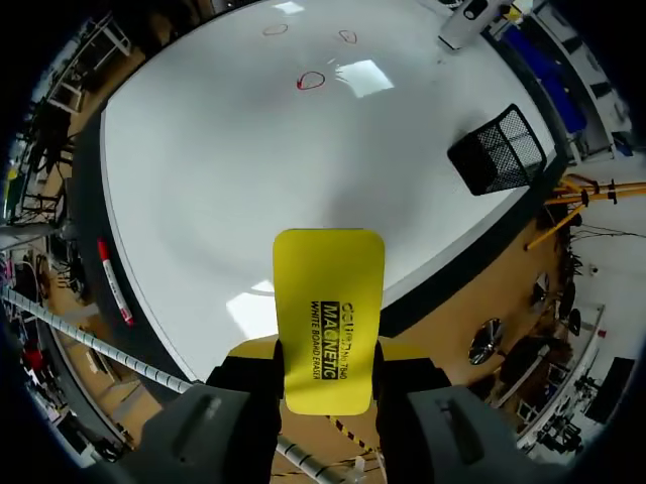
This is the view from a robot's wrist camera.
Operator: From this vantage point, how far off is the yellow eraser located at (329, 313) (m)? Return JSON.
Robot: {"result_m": 0.090}
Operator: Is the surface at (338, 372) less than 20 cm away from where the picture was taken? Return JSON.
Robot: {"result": true}
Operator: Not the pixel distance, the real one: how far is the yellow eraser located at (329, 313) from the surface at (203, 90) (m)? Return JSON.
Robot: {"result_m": 0.315}
